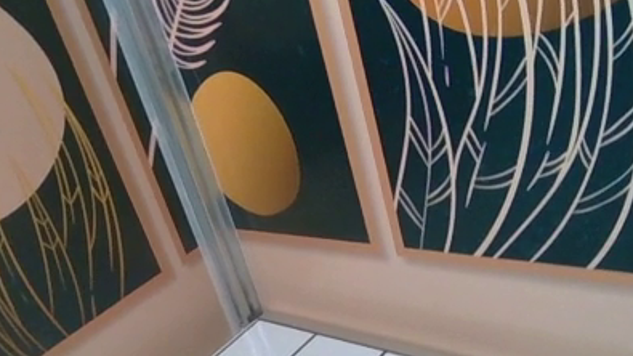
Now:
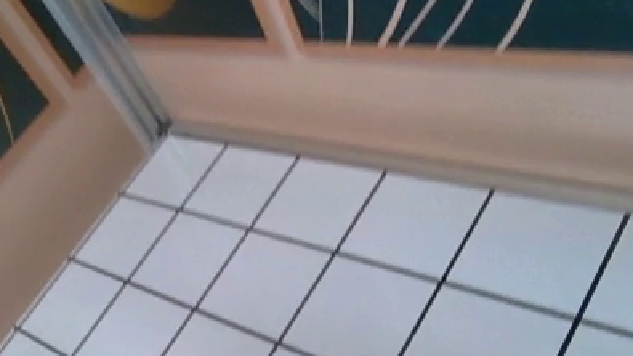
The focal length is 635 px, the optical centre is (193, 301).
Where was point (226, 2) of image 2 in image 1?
[338, 207]
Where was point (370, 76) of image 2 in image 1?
[463, 283]
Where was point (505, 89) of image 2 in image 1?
[594, 305]
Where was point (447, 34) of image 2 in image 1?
[541, 250]
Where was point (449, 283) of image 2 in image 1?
out of view
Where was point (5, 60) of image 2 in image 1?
[134, 228]
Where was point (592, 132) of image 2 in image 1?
out of view
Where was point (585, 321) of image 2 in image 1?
out of view
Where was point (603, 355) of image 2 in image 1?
out of view
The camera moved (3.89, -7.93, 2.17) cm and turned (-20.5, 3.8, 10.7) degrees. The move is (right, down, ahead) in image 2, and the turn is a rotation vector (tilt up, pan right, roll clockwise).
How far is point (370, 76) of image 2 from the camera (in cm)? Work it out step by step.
Same point in image 1: (463, 283)
Lens distortion: small
With the camera's turn undone = (463, 283) rotated by (20.5, -3.8, -10.7) degrees = (406, -4)
Disparity in y = -4 − 76 = -80 px
Pixels from centre = -4 − 301 = -305 px
Depth = (focal length × move down − pixels from centre × move ahead) ÷ disparity = (635 × (-7.93) − (-305) × 2.17) ÷ (-80) = (-5035.55 − (-661.85)) ÷ (-80) = -4373.7 ÷ (-80) = 54.7 cm
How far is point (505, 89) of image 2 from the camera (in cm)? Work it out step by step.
Same point in image 1: (594, 305)
Lens distortion: small
With the camera's turn undone = (594, 305) rotated by (20.5, -3.8, -10.7) degrees = (540, -3)
Disparity in y = -3 − 89 = -92 px
Pixels from centre = -3 − 301 = -304 px
Depth = (focal length × move down − pixels from centre × move ahead) ÷ disparity = (635 × (-7.93) − (-304) × 2.17) ÷ (-92) = (-5035.55 − (-659.68)) ÷ (-92) = -4375.87 ÷ (-92) = 47.6 cm
